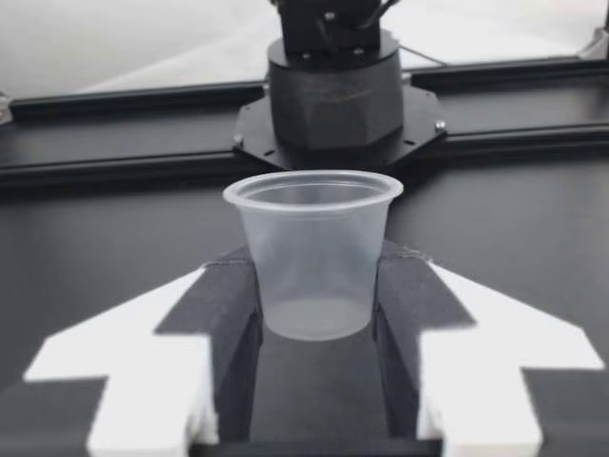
What's the range from the camera to the spot at (88, 135)? Use a full sentence. Answer: The distance between the lens and the spot at (88, 135) is 67.2 cm.
Say the depth of the spot at (417, 244). Use a full sentence. Answer: The image puts the spot at (417, 244) at a depth of 45.5 cm.
the depth at the spot at (16, 226)? Use a full sentence. Answer: In this image, the depth of the spot at (16, 226) is roughly 53.5 cm.
From this vantage point, how far off is the spot at (290, 411)? Use a full sentence. Answer: The image puts the spot at (290, 411) at a depth of 34.5 cm.
Estimate the camera's range to the spot at (489, 185). Use a full sentence. Answer: Judging by eye, the spot at (489, 185) is 51.2 cm from the camera.
Which of these is closer to the viewer: the spot at (536, 273) or the spot at (562, 96)? Use a full sentence. Answer: Of the two, the spot at (536, 273) and the spot at (562, 96), the one nearest the camera is the spot at (536, 273).
